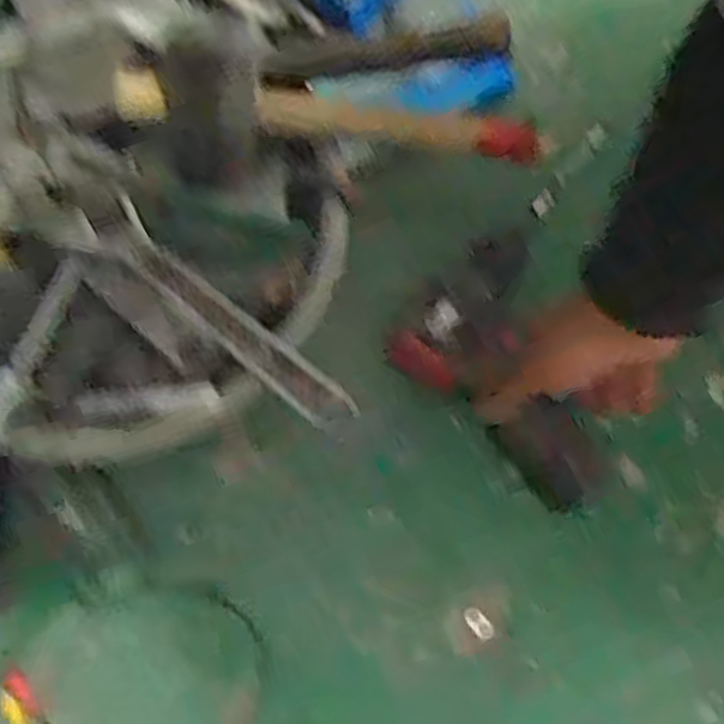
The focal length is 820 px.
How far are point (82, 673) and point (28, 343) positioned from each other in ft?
0.796

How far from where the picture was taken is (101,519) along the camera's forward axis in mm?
617

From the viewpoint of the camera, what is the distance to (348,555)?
2.119 feet

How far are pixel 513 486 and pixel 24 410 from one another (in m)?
0.363

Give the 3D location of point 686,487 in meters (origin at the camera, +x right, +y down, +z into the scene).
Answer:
(0.256, 0.099, 0.648)

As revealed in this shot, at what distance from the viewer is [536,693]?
2.034 ft

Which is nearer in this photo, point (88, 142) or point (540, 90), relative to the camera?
point (88, 142)

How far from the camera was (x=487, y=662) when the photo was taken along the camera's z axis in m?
0.629

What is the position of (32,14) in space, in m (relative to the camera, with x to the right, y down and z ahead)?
(-0.256, -0.271, 0.637)

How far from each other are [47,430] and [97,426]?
0.111 ft

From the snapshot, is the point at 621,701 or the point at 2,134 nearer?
the point at 621,701

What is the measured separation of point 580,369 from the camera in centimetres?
52.4

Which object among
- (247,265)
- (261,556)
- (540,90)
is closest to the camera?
(247,265)

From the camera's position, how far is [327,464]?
2.106 ft

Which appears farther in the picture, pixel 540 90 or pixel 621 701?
pixel 540 90

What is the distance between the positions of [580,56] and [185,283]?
1.451ft

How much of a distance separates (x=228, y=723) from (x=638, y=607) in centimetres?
31.4

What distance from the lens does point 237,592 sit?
0.639 meters

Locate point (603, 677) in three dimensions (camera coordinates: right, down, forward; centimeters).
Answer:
(17.9, 23.2, 62.0)

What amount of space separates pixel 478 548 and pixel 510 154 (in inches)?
12.18

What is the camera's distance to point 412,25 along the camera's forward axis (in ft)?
2.512

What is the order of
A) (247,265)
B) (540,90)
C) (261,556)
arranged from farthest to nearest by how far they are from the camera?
(540,90) > (261,556) > (247,265)

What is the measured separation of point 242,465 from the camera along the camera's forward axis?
0.634 metres
